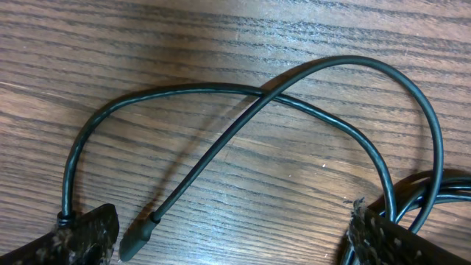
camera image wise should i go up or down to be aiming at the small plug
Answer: down
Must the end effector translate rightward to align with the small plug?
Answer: No
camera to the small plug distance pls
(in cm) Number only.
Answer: 12.2
